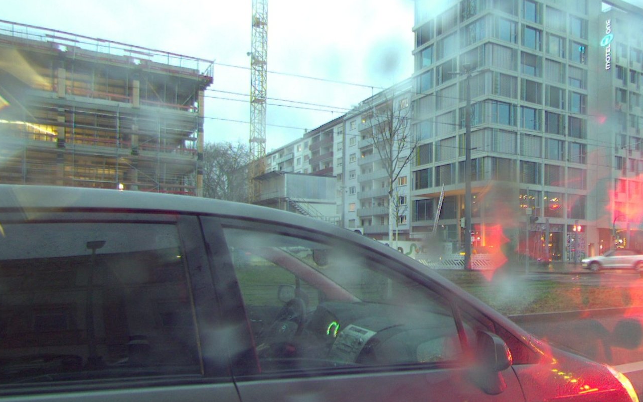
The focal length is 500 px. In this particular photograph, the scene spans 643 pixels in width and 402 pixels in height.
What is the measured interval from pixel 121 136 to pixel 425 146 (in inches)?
1414

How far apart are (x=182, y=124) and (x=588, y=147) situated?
163 ft

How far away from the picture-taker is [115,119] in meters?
41.7

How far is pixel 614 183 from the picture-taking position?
6154cm

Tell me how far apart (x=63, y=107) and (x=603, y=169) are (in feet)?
198

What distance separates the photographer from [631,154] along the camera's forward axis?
208ft

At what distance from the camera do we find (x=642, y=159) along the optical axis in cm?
6503

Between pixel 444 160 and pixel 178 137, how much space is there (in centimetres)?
3101

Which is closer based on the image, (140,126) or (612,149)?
(140,126)

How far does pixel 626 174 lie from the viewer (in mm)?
62661

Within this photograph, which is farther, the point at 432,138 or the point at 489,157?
the point at 432,138

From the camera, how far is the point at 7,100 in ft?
136

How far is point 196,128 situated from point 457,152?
3015cm

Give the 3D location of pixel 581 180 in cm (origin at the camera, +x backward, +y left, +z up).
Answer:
(-6190, -3338, 257)

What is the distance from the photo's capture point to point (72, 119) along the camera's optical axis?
46.7 meters

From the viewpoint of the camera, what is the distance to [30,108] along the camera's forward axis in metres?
42.0

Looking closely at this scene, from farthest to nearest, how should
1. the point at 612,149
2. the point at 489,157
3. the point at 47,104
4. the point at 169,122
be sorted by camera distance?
the point at 612,149 → the point at 489,157 → the point at 169,122 → the point at 47,104

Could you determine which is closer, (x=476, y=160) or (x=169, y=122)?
(x=169, y=122)

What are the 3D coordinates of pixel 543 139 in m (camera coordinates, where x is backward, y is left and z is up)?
(-59.18, -26.97, 7.23)

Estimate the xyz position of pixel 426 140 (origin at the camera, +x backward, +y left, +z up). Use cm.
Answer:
(-6453, -1372, 754)

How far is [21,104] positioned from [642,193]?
70127mm

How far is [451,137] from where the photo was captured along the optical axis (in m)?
60.2

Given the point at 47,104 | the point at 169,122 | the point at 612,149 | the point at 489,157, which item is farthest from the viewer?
the point at 612,149
